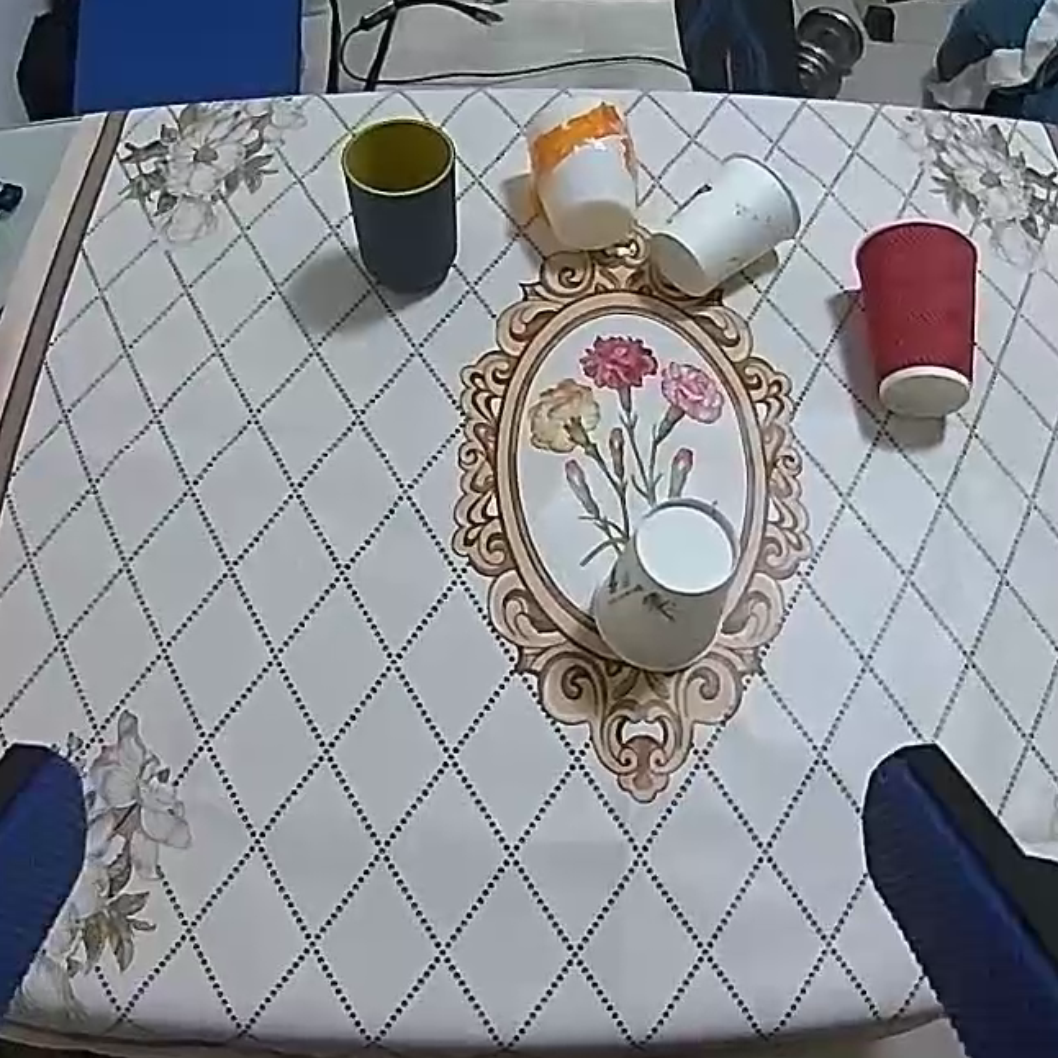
The dark green cup at (393, 161) less wide than 0.03 meters?
Nope
Can you tell how far the dark green cup at (393, 161) is from the camera?
0.639 meters
Is the orange-and-white cup at (575, 146)'s width bigger than 0.04 meters?
Yep
What distance is the red cup at (921, 271) from the camera at?
0.594 meters
Whats the length of the dark green cup at (393, 161)
0.120 meters
